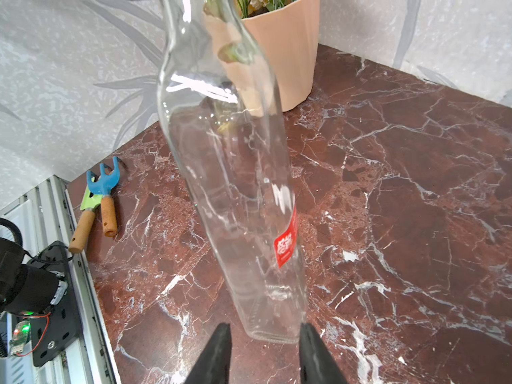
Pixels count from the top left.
| the flower pot at (285, 31) distance from fingertips | 40 centimeters |
